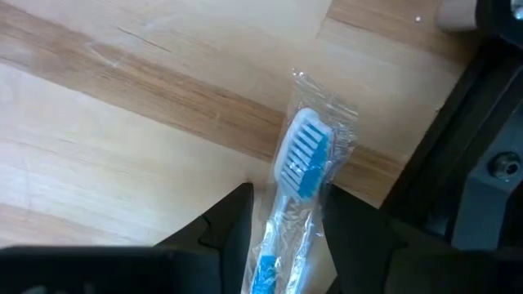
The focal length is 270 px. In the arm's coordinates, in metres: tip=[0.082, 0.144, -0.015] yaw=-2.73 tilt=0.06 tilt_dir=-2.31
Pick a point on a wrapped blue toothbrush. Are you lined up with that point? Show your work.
Wrapped blue toothbrush: pixel (300, 167)
Spot straight below the gripper: (287, 193)
Gap right in the image ≈ 0.003 m
Gap up in the image ≈ 0.016 m
Image right, in the arm's axes = (cos(yaw), sin(yaw)) = (cos(-2.73), sin(-2.73)) = (-0.916, -0.400)
Image up, in the arm's axes = (-sin(yaw), cos(yaw)) = (0.400, -0.916)
Move = gap right * image right + gap up * image up = 0.003 * (-0.916, -0.400) + 0.016 * (0.400, -0.916) = (0.004, -0.016) m
Goal = tip + move = (0.082, 0.144) + (0.004, -0.016) = (0.086, 0.128) m
Distance to move = sqrt(0.004^2 + (-0.016)^2) = 0.016 m
Lined up (within 0.02 m)? 0.016 < 0.02, so yes
